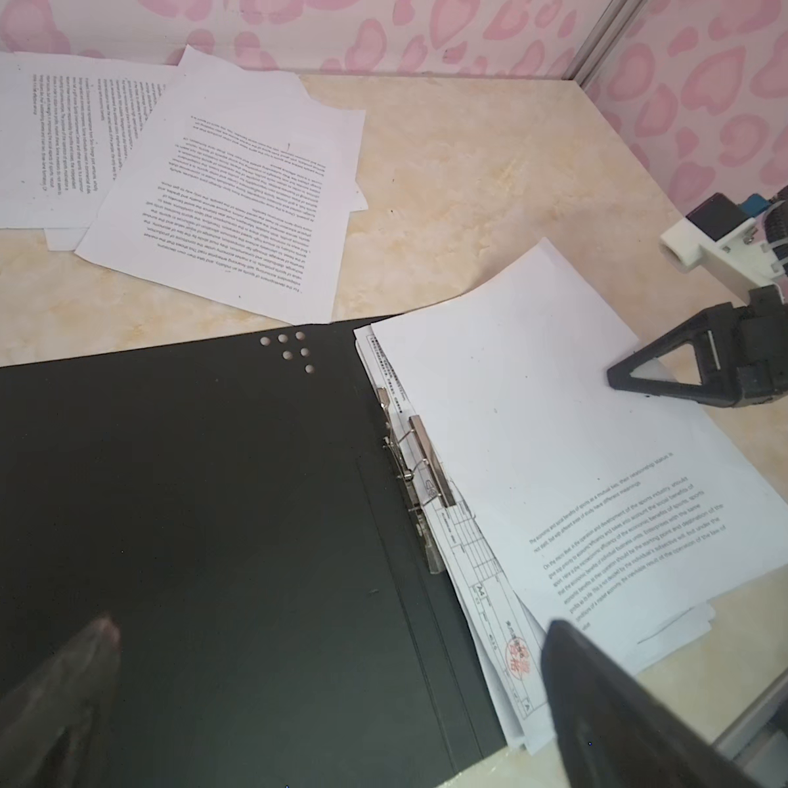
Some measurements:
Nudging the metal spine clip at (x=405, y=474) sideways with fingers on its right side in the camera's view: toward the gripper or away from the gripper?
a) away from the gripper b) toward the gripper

b

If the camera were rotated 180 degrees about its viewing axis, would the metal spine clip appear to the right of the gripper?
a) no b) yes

a

